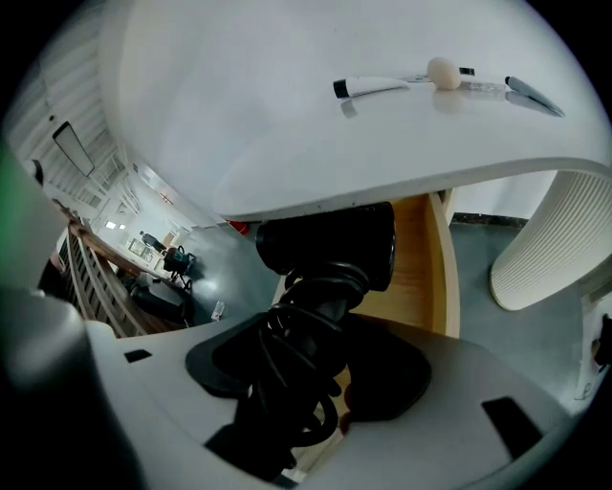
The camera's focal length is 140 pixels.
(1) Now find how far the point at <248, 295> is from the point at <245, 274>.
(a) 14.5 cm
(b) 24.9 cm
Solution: b
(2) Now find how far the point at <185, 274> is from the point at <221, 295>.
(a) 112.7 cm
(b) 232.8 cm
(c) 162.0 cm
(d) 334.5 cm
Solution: c
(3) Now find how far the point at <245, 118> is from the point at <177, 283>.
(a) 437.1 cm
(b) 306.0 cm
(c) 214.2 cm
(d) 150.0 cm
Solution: b
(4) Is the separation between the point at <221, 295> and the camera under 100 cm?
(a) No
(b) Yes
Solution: a
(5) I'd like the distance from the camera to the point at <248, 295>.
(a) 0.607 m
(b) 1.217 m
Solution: b
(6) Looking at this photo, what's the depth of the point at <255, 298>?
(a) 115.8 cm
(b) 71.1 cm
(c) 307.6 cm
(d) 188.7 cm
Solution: a
